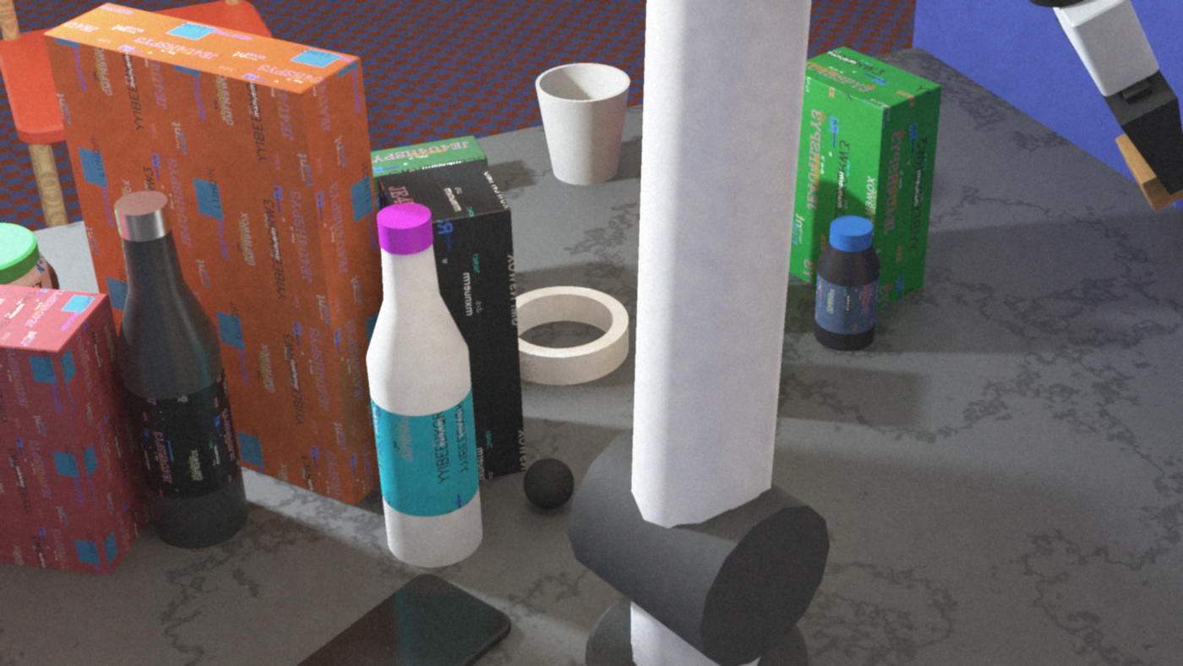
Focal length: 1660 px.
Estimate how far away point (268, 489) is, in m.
1.096
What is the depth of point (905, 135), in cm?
119.8
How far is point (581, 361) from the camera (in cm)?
118.4
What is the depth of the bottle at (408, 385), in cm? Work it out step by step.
True size ≈ 5.9 cm
Edge pixels: (370, 389), (470, 380)
Apparent size = √((470 - 370)² + (389 - 380)²) = 100 px
Distance from the camera = focal length × true size / apparent size = 1660 × 5.9 / 100 = 97.9 cm
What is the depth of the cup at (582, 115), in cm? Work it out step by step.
True size ≈ 11.0 cm
Edge pixels: (582, 63), (582, 184)
Apparent size = 184 - 63 = 121 px
Distance from the camera = focal length × true size / apparent size = 1660 × 11.0 / 121 = 150.9 cm
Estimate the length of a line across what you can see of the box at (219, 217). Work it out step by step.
True size ≈ 29.9 cm
Edge pixels: (199, 23), (247, 467)
Apparent size = √((247 - 199)² + (467 - 23)²) = 447 px
